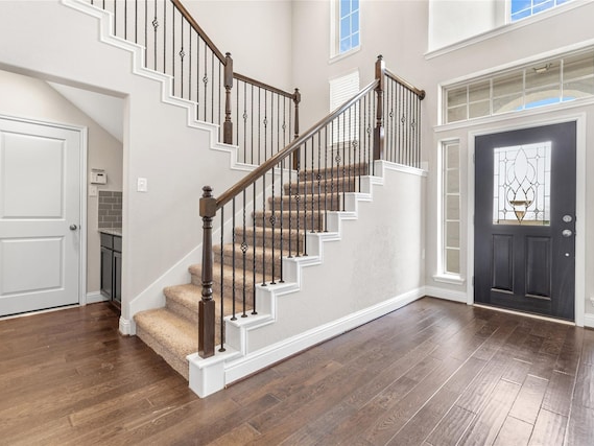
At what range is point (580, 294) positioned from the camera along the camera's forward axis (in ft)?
9.64

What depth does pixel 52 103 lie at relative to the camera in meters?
3.53

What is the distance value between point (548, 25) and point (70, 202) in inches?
218

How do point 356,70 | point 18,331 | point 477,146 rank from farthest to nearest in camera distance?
1. point 356,70
2. point 477,146
3. point 18,331

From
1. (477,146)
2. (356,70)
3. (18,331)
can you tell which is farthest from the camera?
(356,70)

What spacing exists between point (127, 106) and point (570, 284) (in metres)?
4.48

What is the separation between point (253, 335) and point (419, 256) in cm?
258

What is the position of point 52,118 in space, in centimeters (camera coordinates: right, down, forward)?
(-277, -118, 353)

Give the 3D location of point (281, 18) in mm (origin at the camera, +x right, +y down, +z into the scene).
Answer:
(-272, -3584, 5414)

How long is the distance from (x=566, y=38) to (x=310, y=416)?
4.10 meters

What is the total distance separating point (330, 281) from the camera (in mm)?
2665

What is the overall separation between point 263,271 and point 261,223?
112cm

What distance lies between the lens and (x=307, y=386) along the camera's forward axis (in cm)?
195

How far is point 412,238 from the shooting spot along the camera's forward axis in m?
3.76

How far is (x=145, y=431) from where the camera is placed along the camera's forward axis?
61.2 inches

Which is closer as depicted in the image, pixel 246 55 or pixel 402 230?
pixel 402 230

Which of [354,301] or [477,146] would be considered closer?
[354,301]

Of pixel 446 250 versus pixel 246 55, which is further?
pixel 246 55

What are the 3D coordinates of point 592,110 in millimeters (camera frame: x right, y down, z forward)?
(2773, -1057, 2872)

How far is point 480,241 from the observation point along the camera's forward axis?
3563 millimetres

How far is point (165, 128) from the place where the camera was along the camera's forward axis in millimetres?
2931

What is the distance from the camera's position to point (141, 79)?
2.77m

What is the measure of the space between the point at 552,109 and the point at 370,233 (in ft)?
7.28
